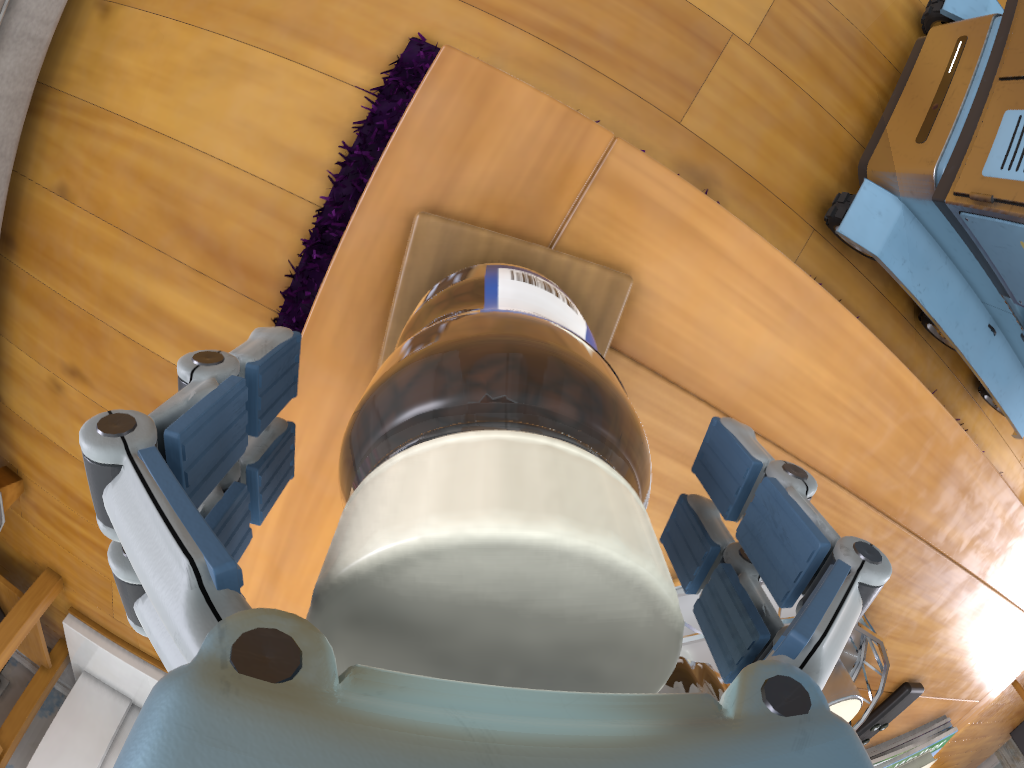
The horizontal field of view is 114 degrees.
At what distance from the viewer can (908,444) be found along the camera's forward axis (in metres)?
0.267

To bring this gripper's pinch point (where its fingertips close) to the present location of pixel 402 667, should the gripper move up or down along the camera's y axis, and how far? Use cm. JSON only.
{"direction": "down", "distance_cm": 2.8}

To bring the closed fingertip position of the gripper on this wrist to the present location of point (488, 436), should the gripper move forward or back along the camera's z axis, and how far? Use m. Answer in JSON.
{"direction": "back", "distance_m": 0.062}

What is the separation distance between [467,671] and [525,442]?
40 mm

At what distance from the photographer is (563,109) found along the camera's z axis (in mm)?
197

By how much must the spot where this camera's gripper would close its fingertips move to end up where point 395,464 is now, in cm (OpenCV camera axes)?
(-1.6, -0.5, -6.3)

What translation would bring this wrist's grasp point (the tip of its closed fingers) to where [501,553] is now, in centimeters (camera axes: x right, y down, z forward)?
(0.3, 0.3, -8.2)

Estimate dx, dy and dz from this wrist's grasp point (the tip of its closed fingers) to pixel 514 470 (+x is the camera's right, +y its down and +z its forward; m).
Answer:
(0.004, -0.006, -0.072)

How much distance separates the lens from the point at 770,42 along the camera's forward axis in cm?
56.9

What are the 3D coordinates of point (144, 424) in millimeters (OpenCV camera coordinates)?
(-63, 7, 73)

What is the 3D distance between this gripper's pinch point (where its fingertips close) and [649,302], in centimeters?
12.0

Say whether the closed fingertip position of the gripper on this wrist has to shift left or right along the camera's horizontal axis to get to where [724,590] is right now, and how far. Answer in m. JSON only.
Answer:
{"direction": "right", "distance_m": 0.059}

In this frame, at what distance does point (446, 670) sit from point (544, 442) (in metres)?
0.042

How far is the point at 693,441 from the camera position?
259 millimetres

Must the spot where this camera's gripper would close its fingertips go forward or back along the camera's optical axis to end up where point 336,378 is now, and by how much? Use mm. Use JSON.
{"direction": "forward", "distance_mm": 92}

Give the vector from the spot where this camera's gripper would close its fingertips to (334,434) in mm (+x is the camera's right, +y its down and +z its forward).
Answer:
(-87, 7, 104)

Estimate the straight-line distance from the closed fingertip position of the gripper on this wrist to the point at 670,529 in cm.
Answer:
6.3

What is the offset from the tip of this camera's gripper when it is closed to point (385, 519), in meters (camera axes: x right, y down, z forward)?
(-0.014, 0.000, -0.078)

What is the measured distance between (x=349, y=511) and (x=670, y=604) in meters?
0.055

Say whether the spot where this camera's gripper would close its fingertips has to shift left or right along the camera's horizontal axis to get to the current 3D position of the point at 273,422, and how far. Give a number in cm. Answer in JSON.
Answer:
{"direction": "left", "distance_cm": 6.4}
